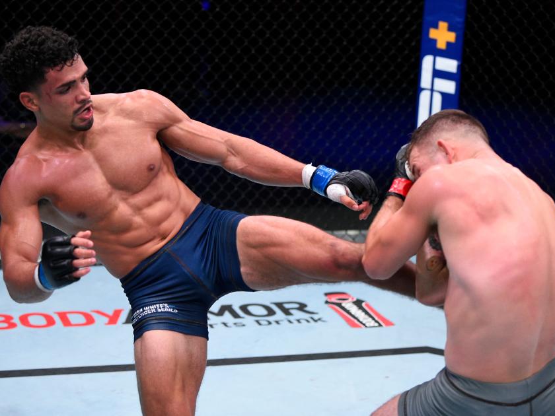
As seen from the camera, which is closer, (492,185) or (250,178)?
(492,185)

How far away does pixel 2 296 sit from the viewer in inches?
169

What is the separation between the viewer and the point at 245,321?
390 cm

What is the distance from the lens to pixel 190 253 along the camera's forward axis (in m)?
2.53

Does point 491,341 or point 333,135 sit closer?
point 491,341

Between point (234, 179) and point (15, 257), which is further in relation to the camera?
point (234, 179)

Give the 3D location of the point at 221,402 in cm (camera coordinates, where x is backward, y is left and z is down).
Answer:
(-305, 23, 78)

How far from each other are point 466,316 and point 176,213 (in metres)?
1.18

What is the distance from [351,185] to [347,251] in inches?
8.7

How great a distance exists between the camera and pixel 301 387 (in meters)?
3.18

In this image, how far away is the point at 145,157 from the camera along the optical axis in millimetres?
2520

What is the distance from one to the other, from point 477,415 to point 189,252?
3.70ft

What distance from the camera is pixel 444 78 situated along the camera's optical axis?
4.85 metres

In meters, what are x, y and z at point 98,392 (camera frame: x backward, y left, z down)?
(-3.13, 0.74, 0.76)

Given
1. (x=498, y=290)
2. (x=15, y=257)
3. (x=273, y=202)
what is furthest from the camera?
(x=273, y=202)

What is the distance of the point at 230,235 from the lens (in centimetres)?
253

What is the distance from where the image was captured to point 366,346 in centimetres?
361

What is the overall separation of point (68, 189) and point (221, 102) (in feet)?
13.2

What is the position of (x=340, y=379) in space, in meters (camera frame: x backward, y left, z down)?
(-3.25, -0.27, 0.73)

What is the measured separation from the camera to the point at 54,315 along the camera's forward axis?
3.99 meters

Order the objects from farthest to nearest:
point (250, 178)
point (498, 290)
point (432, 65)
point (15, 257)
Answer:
point (432, 65) → point (250, 178) → point (15, 257) → point (498, 290)

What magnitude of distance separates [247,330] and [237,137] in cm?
138

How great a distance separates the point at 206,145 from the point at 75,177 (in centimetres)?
47
